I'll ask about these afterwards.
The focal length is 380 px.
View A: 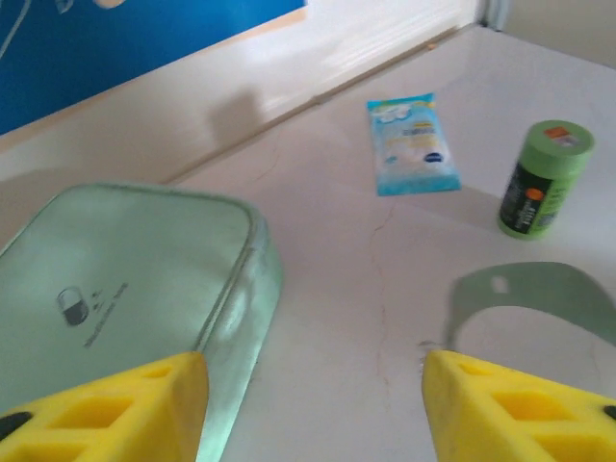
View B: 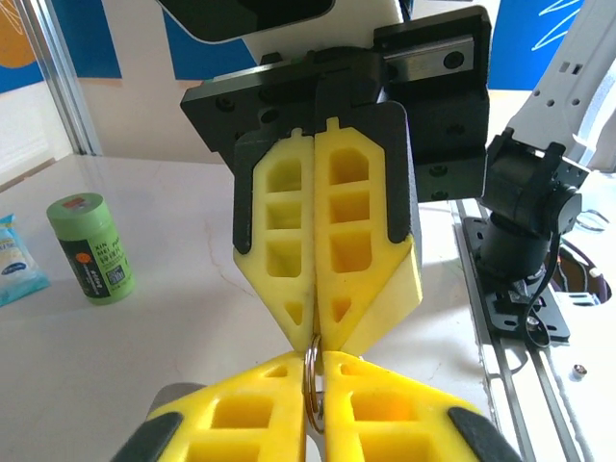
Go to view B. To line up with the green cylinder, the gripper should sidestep left.
